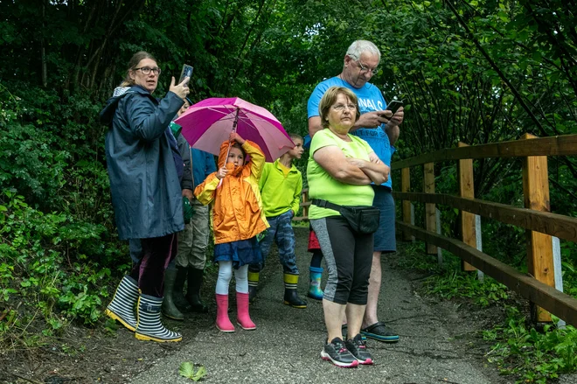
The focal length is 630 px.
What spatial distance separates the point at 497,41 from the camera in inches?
241

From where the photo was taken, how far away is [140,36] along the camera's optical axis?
6.81m

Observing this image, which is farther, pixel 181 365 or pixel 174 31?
pixel 174 31

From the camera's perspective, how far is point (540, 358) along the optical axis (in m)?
3.95

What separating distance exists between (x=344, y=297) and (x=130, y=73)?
7.25 feet

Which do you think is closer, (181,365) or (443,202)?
(181,365)

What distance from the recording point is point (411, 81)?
364 inches

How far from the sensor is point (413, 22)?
310 inches

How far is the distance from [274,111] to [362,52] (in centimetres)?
1359

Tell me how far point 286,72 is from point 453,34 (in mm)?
8122

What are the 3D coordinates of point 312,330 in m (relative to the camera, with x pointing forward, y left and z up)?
(5.09, -0.19, -1.11)

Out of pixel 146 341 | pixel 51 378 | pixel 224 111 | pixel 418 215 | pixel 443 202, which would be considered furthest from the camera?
pixel 418 215

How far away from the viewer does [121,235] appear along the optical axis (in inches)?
169

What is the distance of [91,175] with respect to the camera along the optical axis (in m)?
6.29

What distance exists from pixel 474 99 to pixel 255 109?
14.1ft

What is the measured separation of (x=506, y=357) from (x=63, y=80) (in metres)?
4.84

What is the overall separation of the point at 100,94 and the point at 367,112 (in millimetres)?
3329

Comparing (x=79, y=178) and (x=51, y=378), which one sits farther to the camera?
(x=79, y=178)

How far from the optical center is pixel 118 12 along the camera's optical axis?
671 centimetres

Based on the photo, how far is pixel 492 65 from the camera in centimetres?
631

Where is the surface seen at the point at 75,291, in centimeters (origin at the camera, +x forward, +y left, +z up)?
(477, 161, -75)

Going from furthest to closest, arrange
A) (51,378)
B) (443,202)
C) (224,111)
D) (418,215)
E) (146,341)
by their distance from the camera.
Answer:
(418,215) → (443,202) → (224,111) → (146,341) → (51,378)

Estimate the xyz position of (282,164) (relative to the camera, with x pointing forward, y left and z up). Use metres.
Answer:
(6.48, 0.06, 0.28)
